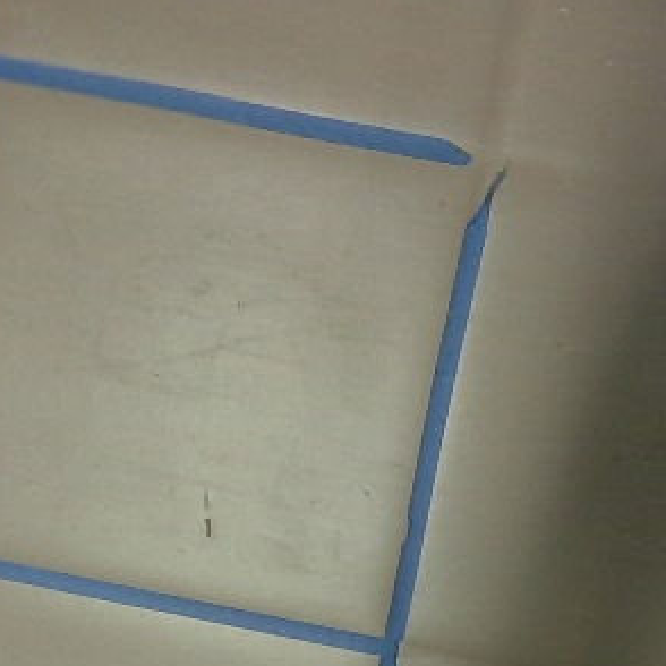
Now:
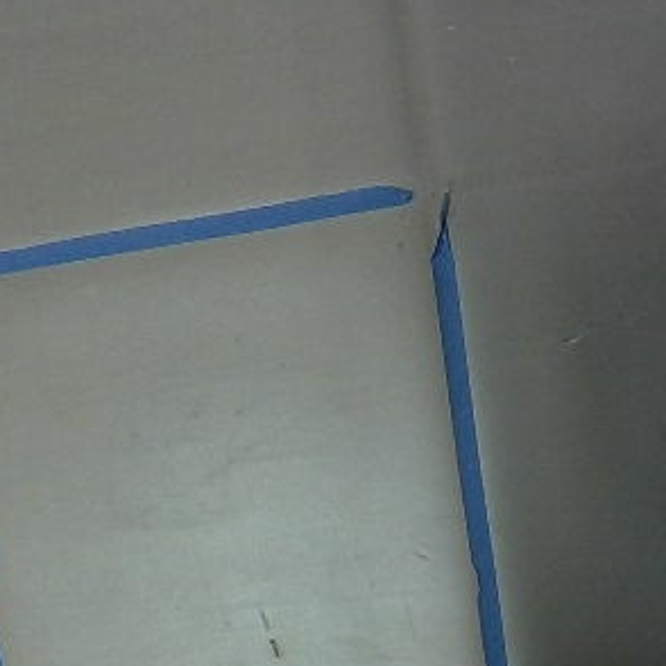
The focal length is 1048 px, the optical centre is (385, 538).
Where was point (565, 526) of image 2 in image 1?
[502, 511]
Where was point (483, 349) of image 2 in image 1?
[485, 328]
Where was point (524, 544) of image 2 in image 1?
[460, 514]
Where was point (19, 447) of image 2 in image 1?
[26, 264]
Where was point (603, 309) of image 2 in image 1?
[606, 330]
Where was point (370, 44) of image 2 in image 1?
out of view
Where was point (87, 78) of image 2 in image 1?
out of view
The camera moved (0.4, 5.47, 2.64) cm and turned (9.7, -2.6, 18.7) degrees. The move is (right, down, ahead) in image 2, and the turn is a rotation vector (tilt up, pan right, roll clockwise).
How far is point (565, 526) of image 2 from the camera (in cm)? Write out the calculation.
Match in image 1: (502, 511)
Lens distortion: small
Without the rotation = (502, 511) rotated by (-9.7, 2.6, -18.7) degrees = (565, 642)
Shift in y = 642 − 526 = 116 px
Pixels from centre = 642 − 538 = 104 px
Depth = (focal length × move down − pixels from centre × move ahead) / shift = (1048 × 5.47 − 104 × 2.64) / 116 = (5732.56 − 274.56) / 116 = 5458 / 116 = 47.1 cm
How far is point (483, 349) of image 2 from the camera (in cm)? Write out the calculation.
Match in image 1: (485, 328)
Lens distortion: small
Without the rotation = (485, 328) rotated by (-9.7, 2.6, -18.7) degrees = (487, 477)
Shift in y = 477 − 349 = 128 px
Pixels from centre = 477 − 538 = -61 px
Depth = (focal length × move down − pixels from centre × move ahead) / shift = (1048 × 5.47 − (-61) × 2.64) / 128 = (5732.56 − (-161.04)) / 128 = 5893.6 / 128 = 46.0 cm
